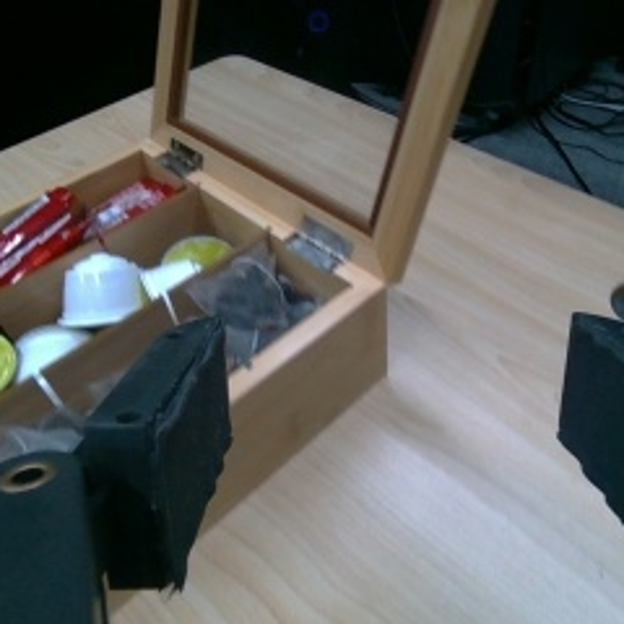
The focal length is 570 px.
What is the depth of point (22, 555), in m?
0.052
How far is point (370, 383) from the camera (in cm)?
32.7
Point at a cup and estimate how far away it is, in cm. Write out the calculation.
Location: (102, 297)
Endpoints: (63, 289), (139, 289)
Size in the image = 139 - 63 = 76 px
Actual size ~ 3.9 cm
Distance = focal length * actual size / size in the image = 570 * 3.9 / 76 = 29.2 cm
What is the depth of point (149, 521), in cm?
6.7
